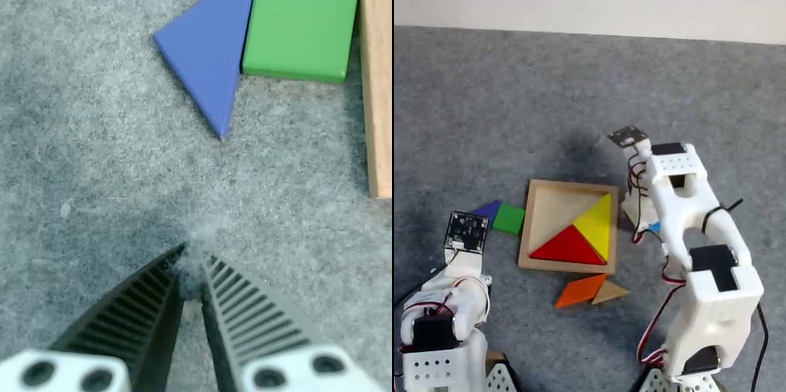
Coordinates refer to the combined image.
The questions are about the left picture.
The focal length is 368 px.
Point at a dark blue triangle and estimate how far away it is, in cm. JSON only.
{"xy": [208, 57], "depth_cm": 13.4}
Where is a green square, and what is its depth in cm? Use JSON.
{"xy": [300, 37], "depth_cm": 12.8}
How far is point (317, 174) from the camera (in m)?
0.130
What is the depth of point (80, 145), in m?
0.148
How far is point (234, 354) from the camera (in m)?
0.081
